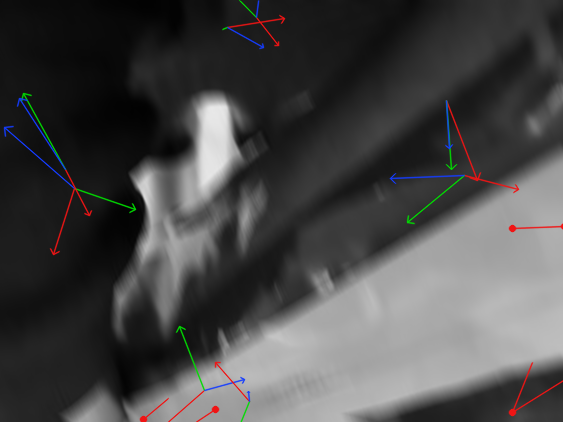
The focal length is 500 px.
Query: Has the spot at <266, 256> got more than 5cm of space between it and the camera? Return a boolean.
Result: true
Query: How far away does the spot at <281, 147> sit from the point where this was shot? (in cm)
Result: 6.9cm
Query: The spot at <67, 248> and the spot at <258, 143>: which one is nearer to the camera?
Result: the spot at <67, 248>
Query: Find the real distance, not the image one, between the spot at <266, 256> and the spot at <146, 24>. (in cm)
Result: 4.7cm
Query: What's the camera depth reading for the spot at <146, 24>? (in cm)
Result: 4.8cm
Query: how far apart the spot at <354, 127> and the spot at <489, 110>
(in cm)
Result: 1.4cm
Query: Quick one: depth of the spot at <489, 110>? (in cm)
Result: 5.0cm
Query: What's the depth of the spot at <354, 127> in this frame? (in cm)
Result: 5.9cm
